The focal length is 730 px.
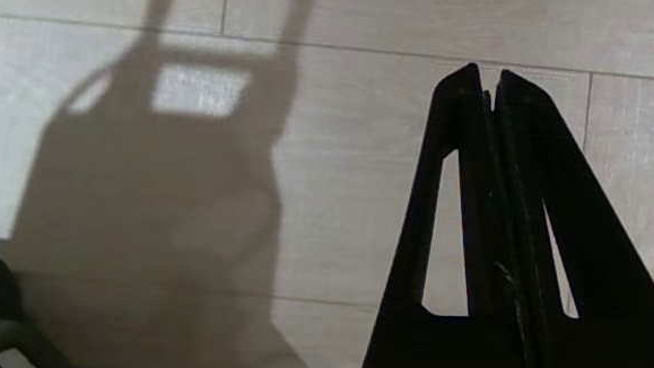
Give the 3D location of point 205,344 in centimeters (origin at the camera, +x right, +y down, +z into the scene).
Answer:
(-9.2, 12.3, 59.7)

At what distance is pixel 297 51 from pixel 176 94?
0.327 ft

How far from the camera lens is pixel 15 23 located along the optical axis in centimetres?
59.3

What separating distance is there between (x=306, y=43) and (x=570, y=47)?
207 millimetres

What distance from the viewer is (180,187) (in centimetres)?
59.0

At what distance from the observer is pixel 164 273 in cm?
59.7

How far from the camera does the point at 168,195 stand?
591mm

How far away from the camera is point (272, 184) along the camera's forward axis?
1.908ft

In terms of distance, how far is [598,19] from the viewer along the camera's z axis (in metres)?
0.539

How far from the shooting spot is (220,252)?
0.590 metres

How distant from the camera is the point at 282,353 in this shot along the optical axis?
591 mm

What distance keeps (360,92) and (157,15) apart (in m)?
0.169

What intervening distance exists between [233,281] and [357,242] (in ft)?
0.332

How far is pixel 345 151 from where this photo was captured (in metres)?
0.573

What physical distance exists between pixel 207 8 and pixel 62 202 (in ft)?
0.617

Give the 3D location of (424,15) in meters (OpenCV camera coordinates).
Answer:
(0.076, -0.132, 0.555)

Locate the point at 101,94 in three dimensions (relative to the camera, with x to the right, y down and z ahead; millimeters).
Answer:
(-173, -71, 591)

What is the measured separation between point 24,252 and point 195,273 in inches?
5.26
